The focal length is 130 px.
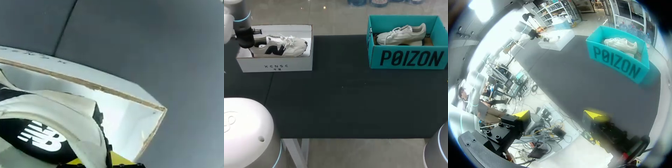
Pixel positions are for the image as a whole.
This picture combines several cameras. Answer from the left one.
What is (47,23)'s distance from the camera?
183 millimetres

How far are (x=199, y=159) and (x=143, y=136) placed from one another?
18.61 inches

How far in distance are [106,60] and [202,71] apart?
0.772 ft

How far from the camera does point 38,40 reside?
18.7 centimetres

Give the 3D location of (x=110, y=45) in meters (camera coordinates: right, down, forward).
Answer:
(-0.002, -0.066, 0.212)

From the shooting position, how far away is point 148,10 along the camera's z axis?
20.4cm

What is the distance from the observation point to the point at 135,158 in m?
0.156

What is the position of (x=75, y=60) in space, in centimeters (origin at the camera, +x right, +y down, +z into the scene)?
(-6.1, -4.1, 20.9)

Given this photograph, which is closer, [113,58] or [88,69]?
[88,69]

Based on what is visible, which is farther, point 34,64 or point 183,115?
point 183,115

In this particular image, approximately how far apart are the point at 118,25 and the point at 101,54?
0.200 feet

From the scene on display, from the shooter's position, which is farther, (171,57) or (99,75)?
(171,57)

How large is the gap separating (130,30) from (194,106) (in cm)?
24.6

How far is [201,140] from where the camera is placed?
1.078 feet

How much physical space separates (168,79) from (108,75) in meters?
0.127

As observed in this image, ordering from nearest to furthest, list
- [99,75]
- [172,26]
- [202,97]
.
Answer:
1. [99,75]
2. [172,26]
3. [202,97]

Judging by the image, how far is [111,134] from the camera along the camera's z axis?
0.249 m

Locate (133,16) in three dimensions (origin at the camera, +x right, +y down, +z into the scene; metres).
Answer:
(0.040, -0.124, 0.204)

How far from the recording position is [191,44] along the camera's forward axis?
233mm

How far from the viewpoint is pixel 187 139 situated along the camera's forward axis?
0.310 metres

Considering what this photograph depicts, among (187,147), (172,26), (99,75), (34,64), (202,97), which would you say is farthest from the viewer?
(187,147)

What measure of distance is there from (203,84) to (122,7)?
0.263 metres

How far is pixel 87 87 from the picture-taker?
118mm
